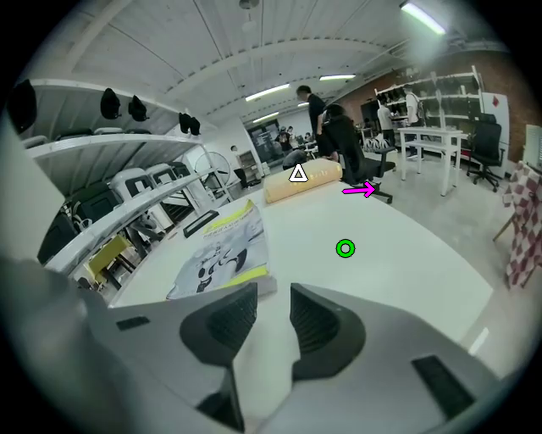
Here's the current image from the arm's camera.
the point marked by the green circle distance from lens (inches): 5.6
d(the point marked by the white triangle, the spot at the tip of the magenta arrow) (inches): 62.1
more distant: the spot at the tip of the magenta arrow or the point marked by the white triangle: spot at the tip of the magenta arrow
